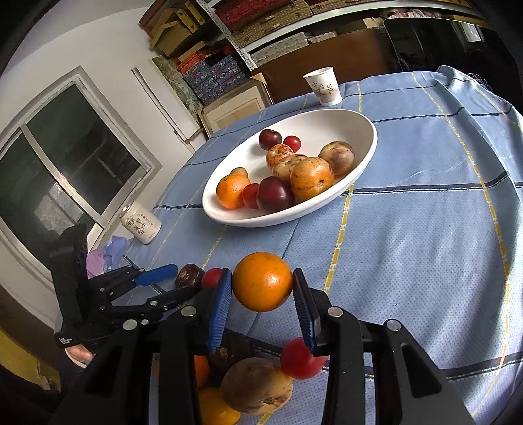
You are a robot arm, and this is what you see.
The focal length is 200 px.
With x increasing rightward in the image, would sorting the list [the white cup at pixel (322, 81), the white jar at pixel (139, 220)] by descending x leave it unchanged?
Yes
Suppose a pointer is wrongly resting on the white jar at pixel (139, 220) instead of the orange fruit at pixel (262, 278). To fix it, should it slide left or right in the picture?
Right
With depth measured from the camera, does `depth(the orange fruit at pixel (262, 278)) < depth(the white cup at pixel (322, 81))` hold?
Yes
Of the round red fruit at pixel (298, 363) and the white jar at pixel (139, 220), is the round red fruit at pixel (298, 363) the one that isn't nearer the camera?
No
